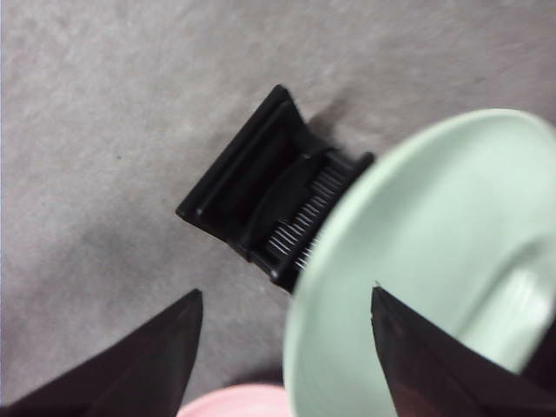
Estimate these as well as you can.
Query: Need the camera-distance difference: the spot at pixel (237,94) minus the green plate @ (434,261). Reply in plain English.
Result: 0.150 m farther.
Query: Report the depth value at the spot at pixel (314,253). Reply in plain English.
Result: Close to 0.147 m.
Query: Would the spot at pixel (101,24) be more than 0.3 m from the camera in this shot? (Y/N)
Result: Y
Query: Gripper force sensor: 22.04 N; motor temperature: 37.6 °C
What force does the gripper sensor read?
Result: 22.04 N
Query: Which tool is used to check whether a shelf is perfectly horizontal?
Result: A spirit level
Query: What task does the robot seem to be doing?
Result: Putting a plate in a rack
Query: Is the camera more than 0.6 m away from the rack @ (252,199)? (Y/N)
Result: N
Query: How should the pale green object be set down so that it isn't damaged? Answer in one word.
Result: Gently
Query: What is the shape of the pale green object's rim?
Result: Round, seen as an oval
